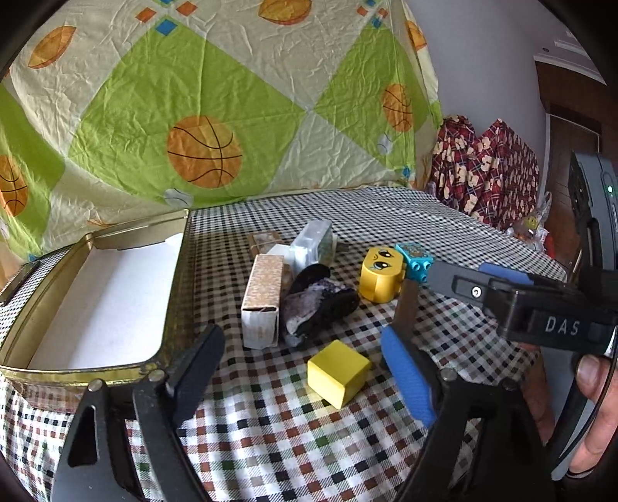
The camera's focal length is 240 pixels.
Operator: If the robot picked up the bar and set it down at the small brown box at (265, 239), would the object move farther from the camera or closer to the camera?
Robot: Farther
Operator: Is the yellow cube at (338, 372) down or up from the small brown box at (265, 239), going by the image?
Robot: Down
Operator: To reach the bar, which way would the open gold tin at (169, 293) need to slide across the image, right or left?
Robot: Right
